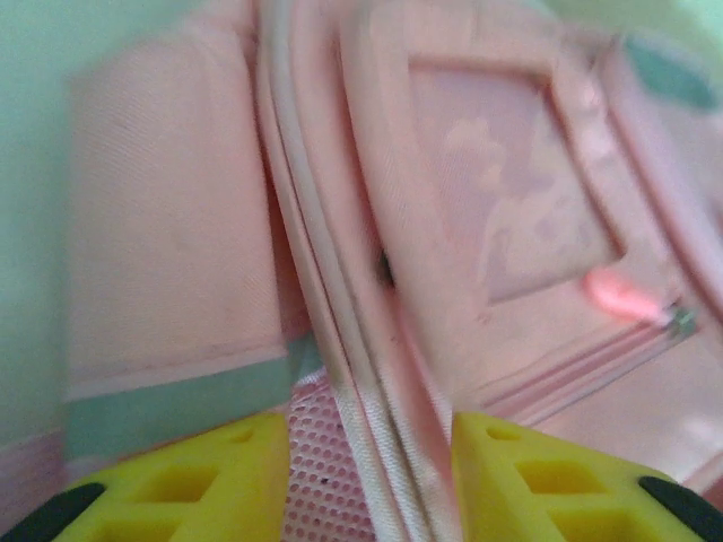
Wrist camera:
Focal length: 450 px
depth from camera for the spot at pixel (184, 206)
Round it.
Seen from the camera, the spot at pixel (184, 206) lies at a depth of 9 cm.
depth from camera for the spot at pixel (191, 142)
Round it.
Seen from the camera, the spot at pixel (191, 142) lies at a depth of 10 cm.
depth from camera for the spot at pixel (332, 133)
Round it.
Seen from the camera, the spot at pixel (332, 133) lies at a depth of 11 cm.
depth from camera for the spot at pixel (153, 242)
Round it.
Seen from the camera, the spot at pixel (153, 242) lies at a depth of 9 cm.
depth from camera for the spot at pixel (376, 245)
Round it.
Seen from the camera, the spot at pixel (376, 245) lies at a depth of 11 cm.
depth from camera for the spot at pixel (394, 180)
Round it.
Seen from the camera, the spot at pixel (394, 180) lies at a depth of 11 cm.
